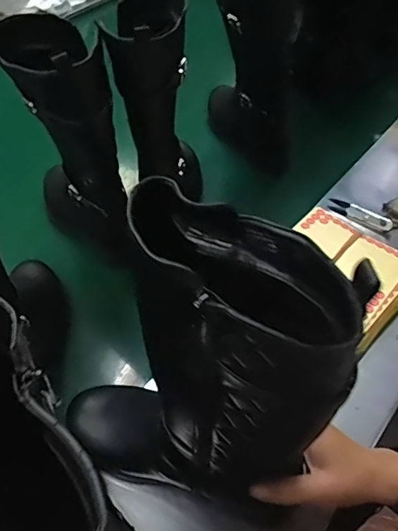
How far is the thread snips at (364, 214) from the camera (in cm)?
74.7
